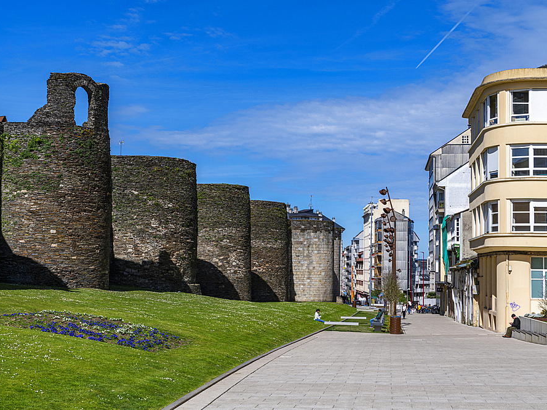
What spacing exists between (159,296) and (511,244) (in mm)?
18572

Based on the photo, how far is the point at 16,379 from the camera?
1162cm

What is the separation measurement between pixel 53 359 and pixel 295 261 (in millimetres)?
56225

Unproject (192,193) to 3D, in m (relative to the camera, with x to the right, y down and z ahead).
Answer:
(-5.17, -0.70, 43.18)

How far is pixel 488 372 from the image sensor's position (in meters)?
17.0

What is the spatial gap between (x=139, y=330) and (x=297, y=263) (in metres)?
50.7

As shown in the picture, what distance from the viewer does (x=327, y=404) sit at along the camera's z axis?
12.0m

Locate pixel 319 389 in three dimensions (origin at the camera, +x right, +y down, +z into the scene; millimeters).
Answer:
(942, 3771, 13827)

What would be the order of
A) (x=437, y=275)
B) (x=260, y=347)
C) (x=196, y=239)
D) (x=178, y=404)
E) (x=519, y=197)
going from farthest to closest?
(x=437, y=275), (x=196, y=239), (x=519, y=197), (x=260, y=347), (x=178, y=404)

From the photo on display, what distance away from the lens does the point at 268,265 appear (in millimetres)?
59038

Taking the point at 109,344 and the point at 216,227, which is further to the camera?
the point at 216,227

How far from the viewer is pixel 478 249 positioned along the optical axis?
3880cm

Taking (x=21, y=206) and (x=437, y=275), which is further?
(x=437, y=275)

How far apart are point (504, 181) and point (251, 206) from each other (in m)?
26.9

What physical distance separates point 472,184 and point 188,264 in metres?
18.9

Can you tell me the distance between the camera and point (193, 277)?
43019 millimetres

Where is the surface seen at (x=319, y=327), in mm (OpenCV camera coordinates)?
(2386, 6450, 35479)

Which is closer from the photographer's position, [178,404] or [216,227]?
[178,404]

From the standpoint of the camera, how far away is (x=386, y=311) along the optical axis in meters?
54.2

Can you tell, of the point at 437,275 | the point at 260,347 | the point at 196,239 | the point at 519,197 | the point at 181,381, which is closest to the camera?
the point at 181,381

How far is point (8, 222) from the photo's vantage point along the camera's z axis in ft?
103

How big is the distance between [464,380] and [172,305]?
56.2 feet

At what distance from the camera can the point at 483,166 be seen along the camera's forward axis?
39.2 m
